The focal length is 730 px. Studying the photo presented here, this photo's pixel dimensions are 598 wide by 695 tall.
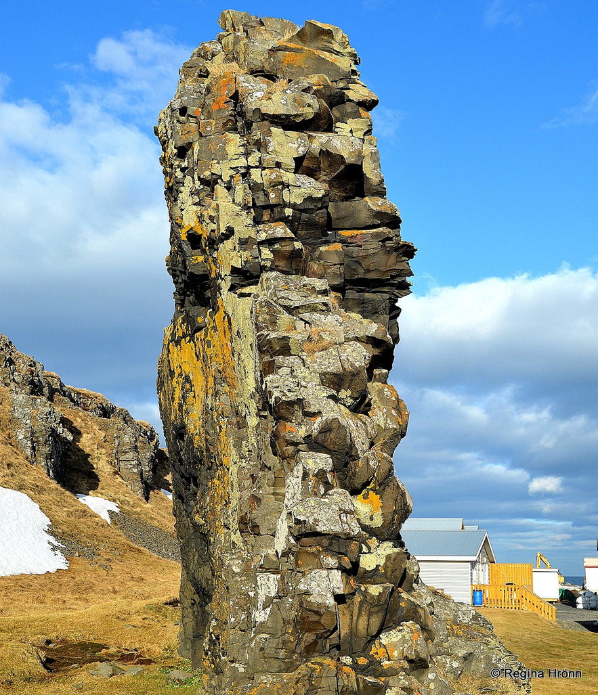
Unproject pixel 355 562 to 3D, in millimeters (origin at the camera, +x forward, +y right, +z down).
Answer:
(15719, 1204, 4613)

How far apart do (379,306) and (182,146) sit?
9.15 meters

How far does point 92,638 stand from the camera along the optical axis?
30.9 metres

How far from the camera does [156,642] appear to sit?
29.3 metres

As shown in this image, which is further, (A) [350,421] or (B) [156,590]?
(B) [156,590]

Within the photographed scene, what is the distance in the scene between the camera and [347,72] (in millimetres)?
23641

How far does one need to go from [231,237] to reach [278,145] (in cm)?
296

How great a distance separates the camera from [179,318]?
2591 cm

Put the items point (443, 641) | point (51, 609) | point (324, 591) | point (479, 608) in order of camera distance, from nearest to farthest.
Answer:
point (324, 591), point (443, 641), point (51, 609), point (479, 608)

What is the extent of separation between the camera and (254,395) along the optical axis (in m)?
19.0

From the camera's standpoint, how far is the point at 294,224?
68.4ft

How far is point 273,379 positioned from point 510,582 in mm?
52529

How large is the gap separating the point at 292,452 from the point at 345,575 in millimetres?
2928

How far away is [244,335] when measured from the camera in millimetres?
19922

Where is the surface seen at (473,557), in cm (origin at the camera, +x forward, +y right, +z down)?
(5544, 1320, 1591)

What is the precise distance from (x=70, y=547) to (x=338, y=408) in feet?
167

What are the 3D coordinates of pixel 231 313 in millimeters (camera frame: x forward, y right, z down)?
(20609, -1902, -951)

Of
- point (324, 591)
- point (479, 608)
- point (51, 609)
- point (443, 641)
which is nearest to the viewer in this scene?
point (324, 591)

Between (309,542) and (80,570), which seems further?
(80,570)

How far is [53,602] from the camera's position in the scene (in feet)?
151

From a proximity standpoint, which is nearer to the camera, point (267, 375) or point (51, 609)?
point (267, 375)

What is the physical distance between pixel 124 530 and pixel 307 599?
202 ft

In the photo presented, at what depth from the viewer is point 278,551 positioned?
1641 centimetres
